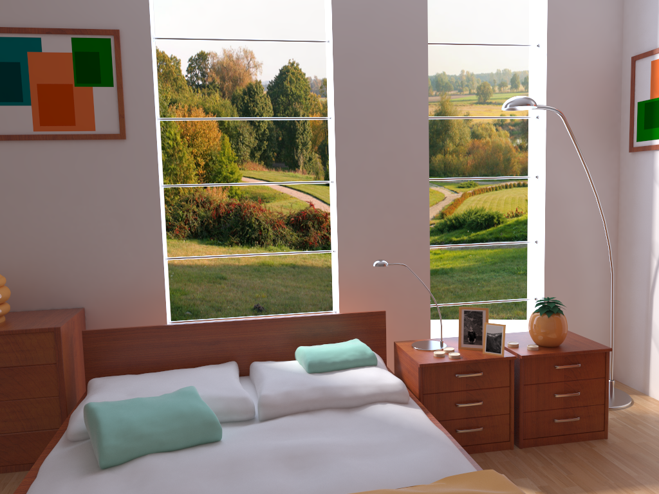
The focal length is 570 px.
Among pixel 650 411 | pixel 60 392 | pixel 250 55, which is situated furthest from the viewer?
pixel 250 55

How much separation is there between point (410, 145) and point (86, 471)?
6.99 ft

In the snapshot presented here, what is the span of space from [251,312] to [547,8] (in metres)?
3.31

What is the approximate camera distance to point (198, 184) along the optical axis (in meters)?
2.95

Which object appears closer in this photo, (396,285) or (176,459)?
(176,459)

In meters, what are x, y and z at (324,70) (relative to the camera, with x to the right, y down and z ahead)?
(-0.04, -1.54, 4.97)

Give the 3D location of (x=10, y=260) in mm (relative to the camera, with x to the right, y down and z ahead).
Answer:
(-1532, 66, 2741)

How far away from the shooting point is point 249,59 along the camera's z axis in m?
4.87

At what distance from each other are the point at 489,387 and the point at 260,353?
1063 mm

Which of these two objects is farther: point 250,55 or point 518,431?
point 250,55

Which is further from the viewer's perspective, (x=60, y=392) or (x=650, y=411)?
(x=650, y=411)

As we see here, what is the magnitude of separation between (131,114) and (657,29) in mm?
2702

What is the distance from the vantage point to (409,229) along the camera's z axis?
3081mm

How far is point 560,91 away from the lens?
10.4 ft

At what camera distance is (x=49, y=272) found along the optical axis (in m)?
2.78

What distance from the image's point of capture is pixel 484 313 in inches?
102

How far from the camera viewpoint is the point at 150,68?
9.10 ft

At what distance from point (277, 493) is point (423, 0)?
8.17ft

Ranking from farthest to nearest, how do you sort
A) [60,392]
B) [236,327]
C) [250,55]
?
[250,55] → [236,327] → [60,392]

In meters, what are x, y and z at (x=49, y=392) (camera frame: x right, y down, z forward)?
(-1.20, 0.62, 2.44)

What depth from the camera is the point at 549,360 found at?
8.29 feet

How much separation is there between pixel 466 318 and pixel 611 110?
1.59m

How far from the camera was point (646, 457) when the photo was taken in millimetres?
2424
